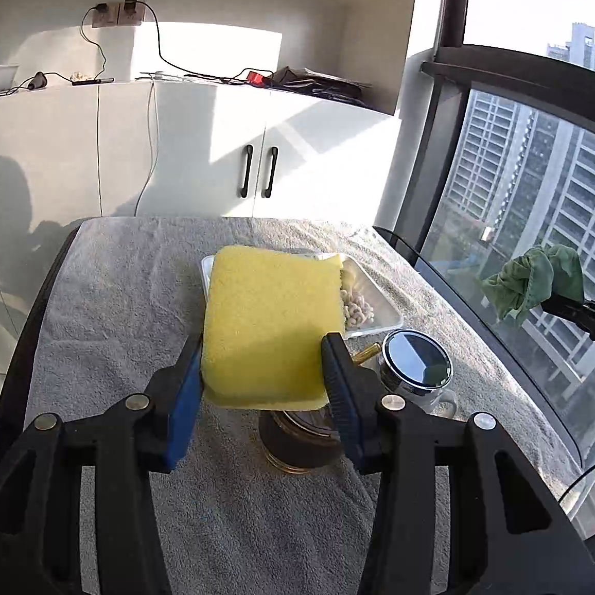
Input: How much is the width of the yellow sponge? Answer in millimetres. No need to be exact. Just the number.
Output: 48
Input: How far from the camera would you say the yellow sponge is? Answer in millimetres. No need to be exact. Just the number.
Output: 120
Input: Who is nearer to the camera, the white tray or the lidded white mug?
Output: lidded white mug
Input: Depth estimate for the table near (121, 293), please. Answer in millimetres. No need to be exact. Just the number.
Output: 438
